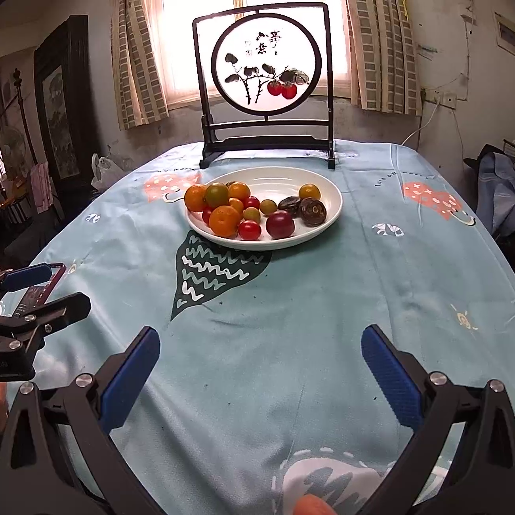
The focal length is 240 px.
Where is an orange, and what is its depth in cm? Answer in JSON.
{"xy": [224, 220], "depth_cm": 33.4}
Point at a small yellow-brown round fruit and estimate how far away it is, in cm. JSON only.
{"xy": [308, 190], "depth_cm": 38.6}
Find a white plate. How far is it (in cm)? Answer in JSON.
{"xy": [275, 183], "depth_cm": 47.3}
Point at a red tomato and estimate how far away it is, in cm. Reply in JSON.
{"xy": [248, 227], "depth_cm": 33.0}
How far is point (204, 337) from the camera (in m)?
0.24
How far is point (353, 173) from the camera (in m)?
0.51
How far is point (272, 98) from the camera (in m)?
0.53
